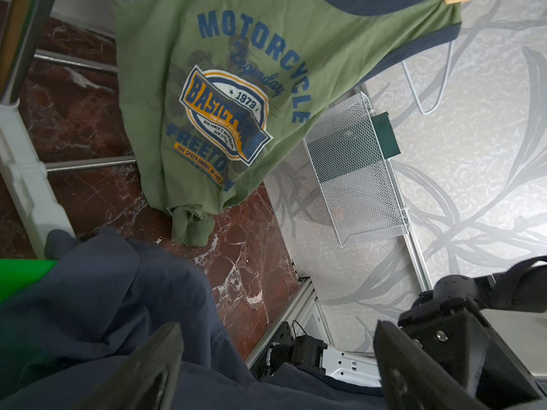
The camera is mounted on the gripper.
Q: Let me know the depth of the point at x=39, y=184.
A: The camera is 0.29 meters from the point at x=39, y=184.
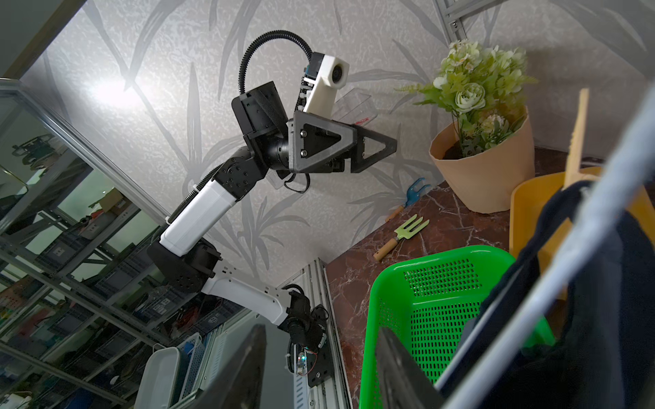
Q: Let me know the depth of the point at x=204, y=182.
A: The camera is 0.39 meters from the point at x=204, y=182.
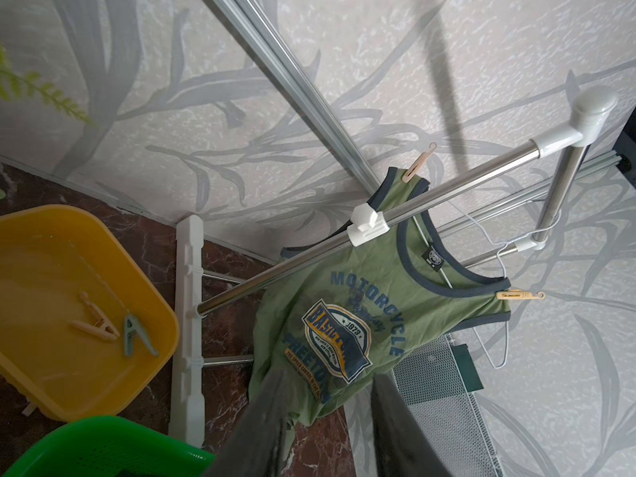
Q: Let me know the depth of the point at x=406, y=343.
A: The camera is 0.50 meters from the point at x=406, y=343.
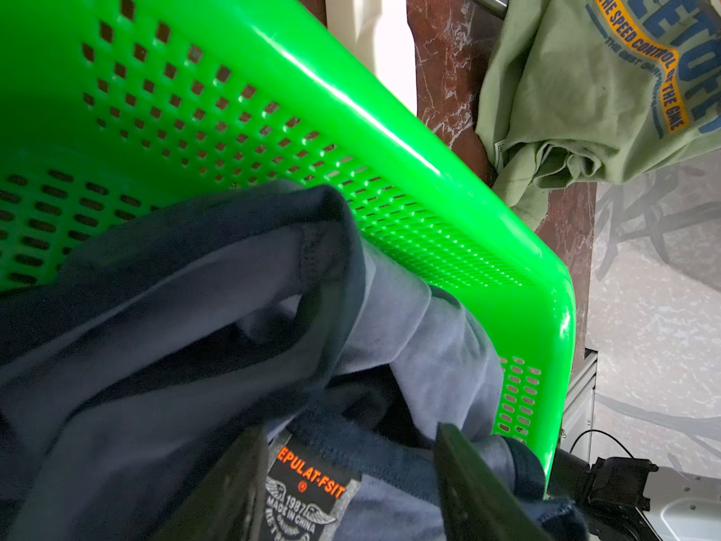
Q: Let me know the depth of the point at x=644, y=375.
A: The camera is 0.60 meters from the point at x=644, y=375.
